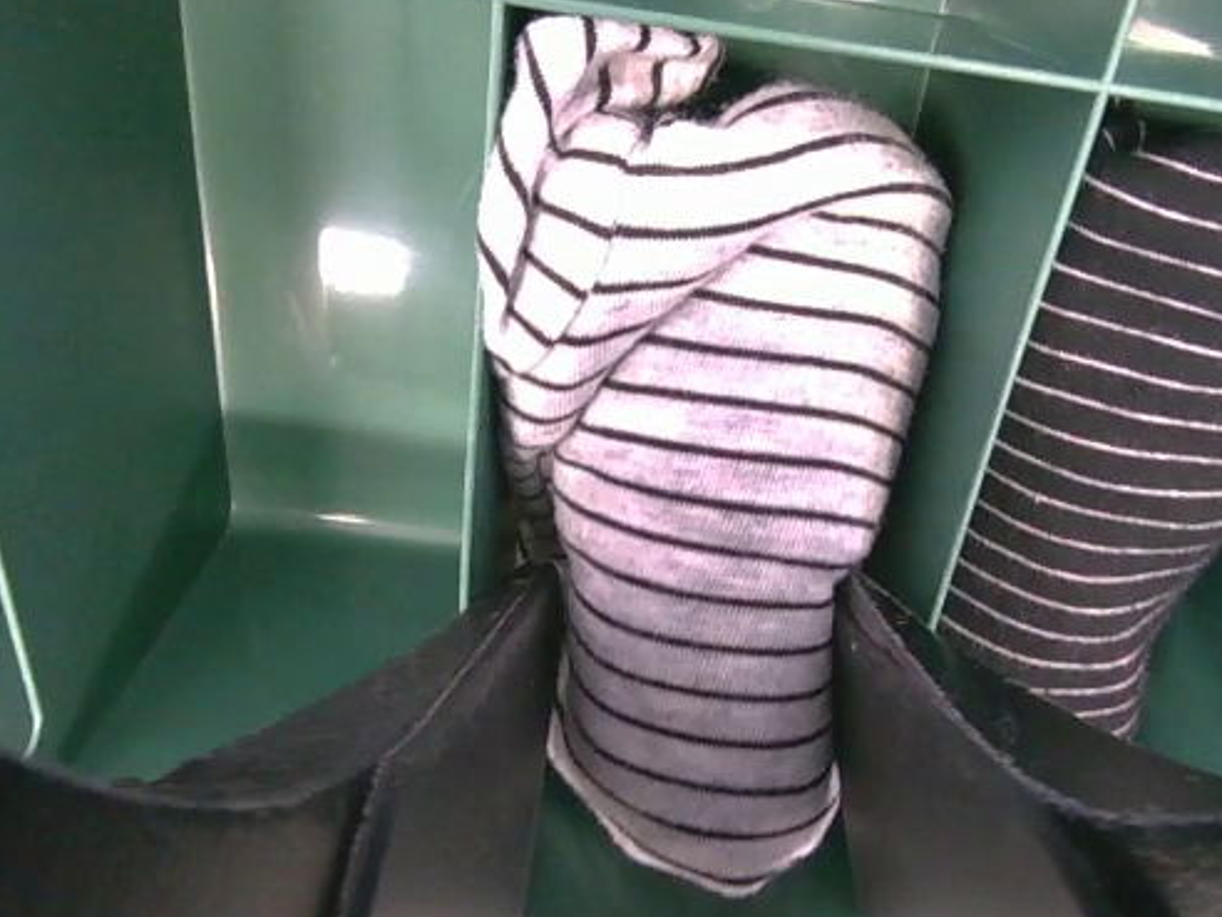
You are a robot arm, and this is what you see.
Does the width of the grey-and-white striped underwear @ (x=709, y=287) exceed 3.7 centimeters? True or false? true
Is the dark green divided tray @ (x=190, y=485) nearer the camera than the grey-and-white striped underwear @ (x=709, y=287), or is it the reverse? Comparing how far the dark green divided tray @ (x=190, y=485) and the grey-and-white striped underwear @ (x=709, y=287) are from the camera, the nearer is the grey-and-white striped underwear.
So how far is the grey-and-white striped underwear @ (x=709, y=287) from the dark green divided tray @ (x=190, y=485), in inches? The dark green divided tray @ (x=190, y=485) lies at a distance from the grey-and-white striped underwear @ (x=709, y=287) of about 4.5 inches.
